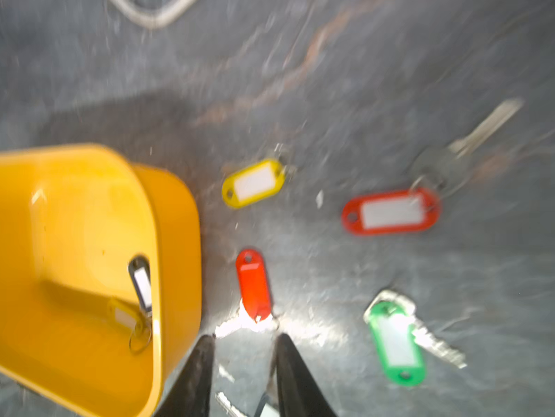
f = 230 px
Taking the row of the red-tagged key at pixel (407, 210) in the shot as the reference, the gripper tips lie below it.
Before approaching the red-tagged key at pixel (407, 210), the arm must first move 91 mm right and 27 mm up.
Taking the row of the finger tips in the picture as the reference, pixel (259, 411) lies below it.
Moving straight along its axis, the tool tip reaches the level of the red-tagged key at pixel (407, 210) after 56 mm.
